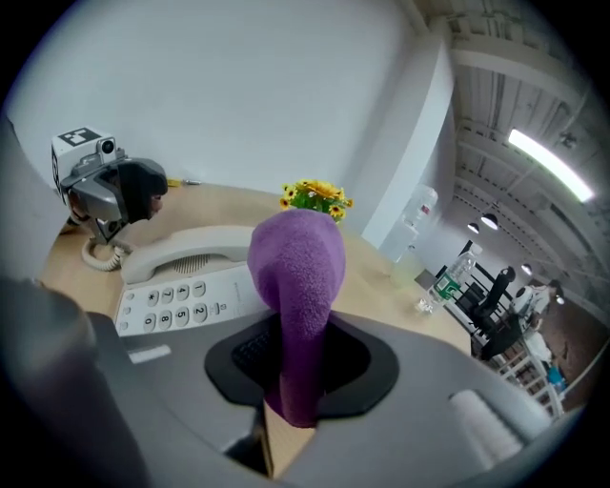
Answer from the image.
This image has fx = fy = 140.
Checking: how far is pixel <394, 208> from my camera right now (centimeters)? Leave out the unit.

108.9

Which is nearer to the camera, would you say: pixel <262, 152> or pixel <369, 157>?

pixel <262, 152>

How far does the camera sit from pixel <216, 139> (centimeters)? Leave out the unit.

45.6

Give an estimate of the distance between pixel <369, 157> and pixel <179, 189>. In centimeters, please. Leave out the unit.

113.1

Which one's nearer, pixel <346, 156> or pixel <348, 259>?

pixel <348, 259>

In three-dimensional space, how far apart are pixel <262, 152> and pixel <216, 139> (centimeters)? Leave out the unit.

20.9

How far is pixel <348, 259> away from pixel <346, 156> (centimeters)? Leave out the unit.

76.5

